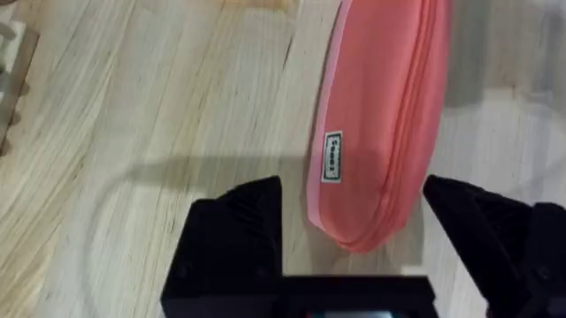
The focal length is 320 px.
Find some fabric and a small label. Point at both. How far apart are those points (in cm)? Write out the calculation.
Fabric: pixel (384, 83), depth ≈ 20.0 cm
Small label: pixel (332, 137), depth ≈ 23.7 cm
Gap in the image plane ≈ 4.0 cm
Depth gap = 23.7 − 20.0 = 3.7 cm
Distance = √(gap in the image plane² + depth gap²) = √(4.0² + 3.7²) = 5.4 cm
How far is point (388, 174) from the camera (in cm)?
18.6
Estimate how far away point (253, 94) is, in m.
0.28
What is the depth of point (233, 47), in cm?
27.8
